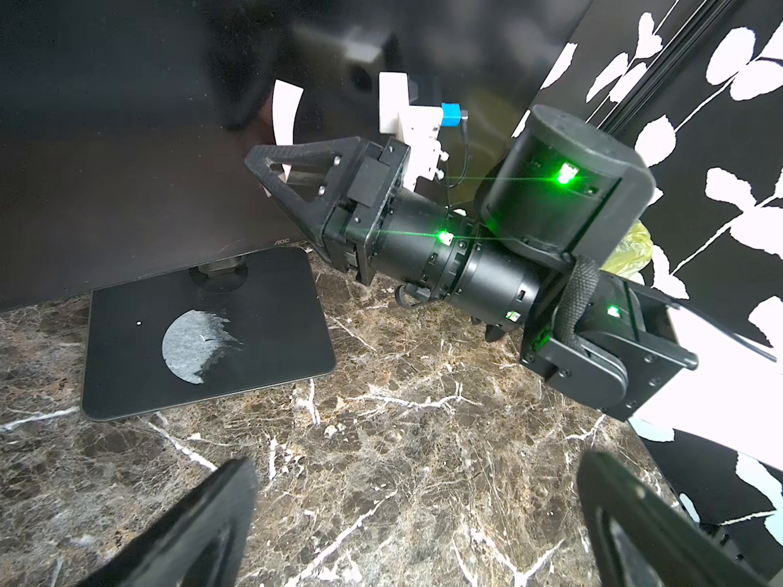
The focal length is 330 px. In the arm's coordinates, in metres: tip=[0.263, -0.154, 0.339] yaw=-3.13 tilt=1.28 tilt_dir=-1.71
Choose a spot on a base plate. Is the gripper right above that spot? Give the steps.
Base plate: at (272, 304)
Going straight down, the gripper lands at: (260, 579)
Offset right in the image: about -0.069 m, after correcting for the viewing angle (in raw pixels, the point is right of the landing spot)
Offset up in the image: about 0.276 m
Image right, in the arm's axes = (cos(yaw), sin(yaw)) = (cos(-3.13), sin(-3.13)) = (-1.000, -0.012)
Image up, in the arm's axes = (-sin(yaw), cos(yaw)) = (0.012, -1.000)
Move = offset right * image right + offset up * image up = -0.069 * (-1.000, -0.012) + 0.276 * (0.012, -1.000) = (0.072, -0.275) m
Target = tip + move = (0.263, -0.154) + (0.072, -0.275) = (0.335, -0.429) m
Length of the move = sqrt(0.072^2 + (-0.275)^2) = 0.284 m
Lined up (within 0.02 m)? 0.284 >= 0.02, so no
